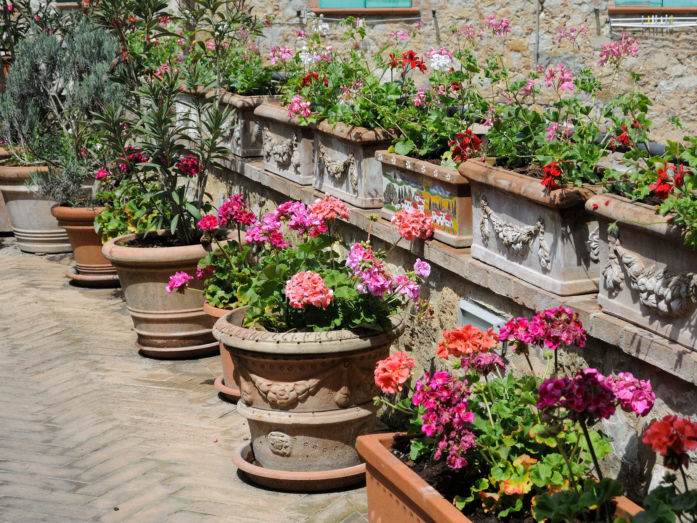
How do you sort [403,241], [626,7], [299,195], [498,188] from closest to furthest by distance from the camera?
[498,188]
[403,241]
[299,195]
[626,7]

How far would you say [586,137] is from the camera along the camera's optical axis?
2.95 meters

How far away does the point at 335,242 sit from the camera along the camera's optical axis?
14.1ft

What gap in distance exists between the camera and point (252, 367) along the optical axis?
3.31m

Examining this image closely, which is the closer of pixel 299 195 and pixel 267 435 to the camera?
pixel 267 435

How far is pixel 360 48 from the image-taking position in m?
11.5

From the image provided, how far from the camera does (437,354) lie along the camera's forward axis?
99.6 inches

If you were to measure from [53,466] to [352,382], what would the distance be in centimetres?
151

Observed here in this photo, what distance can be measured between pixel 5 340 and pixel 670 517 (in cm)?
475

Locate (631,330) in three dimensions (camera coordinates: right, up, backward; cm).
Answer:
(89, -22, -243)

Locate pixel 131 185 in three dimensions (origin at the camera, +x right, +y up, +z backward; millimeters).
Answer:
(-1703, 592, -6035)

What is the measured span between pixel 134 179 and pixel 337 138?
3286 millimetres

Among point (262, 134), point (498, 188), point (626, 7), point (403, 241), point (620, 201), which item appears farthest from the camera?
point (626, 7)

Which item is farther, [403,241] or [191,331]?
[191,331]

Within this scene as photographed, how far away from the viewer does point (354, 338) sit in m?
3.23

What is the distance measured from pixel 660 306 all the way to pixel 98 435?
2842 mm

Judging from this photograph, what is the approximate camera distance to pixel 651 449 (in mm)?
2453

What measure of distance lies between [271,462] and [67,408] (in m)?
1.50

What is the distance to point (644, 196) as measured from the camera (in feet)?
8.10

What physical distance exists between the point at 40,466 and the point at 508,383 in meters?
2.29

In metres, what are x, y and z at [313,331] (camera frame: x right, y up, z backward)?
(-0.15, -0.30, -3.31)

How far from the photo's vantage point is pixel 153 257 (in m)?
4.81

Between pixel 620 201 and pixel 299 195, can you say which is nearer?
pixel 620 201
